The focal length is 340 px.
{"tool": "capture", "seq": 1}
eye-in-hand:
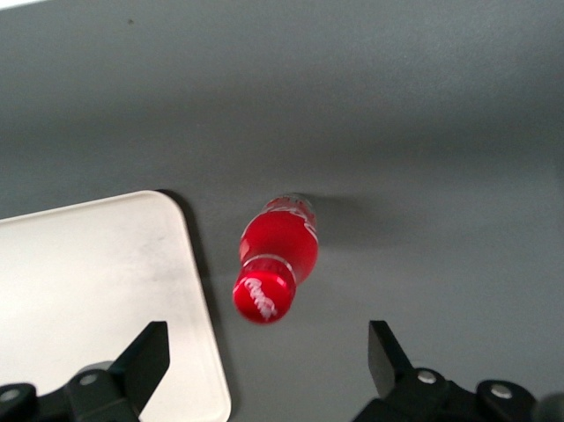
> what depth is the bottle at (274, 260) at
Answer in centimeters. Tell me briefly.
About 16.3 cm.
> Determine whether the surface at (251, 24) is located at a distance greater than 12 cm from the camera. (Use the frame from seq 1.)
yes
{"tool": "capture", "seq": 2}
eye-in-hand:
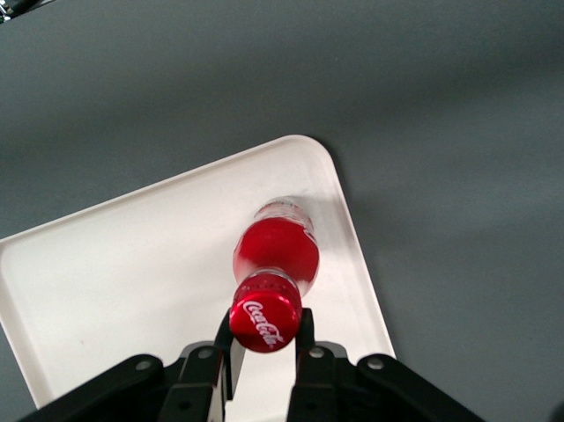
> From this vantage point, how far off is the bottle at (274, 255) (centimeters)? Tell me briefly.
It's about 16.4 cm away.
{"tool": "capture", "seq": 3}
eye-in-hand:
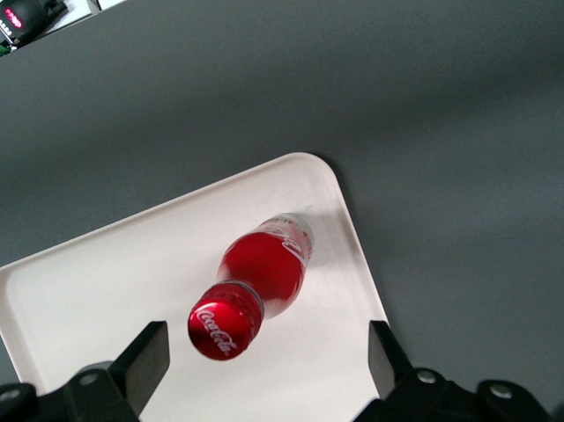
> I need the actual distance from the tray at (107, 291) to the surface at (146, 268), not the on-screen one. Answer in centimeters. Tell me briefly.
Somewhere around 4.9 cm.
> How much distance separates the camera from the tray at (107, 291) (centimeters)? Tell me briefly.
33.5 cm.
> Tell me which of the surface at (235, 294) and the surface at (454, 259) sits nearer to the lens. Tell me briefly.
It looks like the surface at (235, 294) is nearer.
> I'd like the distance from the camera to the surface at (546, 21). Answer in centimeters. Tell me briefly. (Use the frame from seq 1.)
Maybe 29.0 cm.
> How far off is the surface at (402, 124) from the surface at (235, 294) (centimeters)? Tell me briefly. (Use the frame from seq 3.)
They're about 22.0 cm apart.
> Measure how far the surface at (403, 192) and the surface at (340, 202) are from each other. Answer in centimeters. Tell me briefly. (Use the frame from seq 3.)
Roughly 5.6 cm in a straight line.
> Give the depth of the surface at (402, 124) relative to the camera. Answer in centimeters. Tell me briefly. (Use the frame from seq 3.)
The depth is 29.1 cm.
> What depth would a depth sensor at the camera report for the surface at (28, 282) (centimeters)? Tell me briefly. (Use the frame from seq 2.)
It's roughly 34.7 cm from the lens.
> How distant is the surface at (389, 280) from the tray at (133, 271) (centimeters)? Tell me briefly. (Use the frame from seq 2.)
approx 24.7 cm
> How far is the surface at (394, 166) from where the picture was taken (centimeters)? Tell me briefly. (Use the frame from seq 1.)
It's roughly 31.4 cm from the lens.
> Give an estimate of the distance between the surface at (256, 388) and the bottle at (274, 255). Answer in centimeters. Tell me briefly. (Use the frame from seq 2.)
Approximately 23.3 cm.
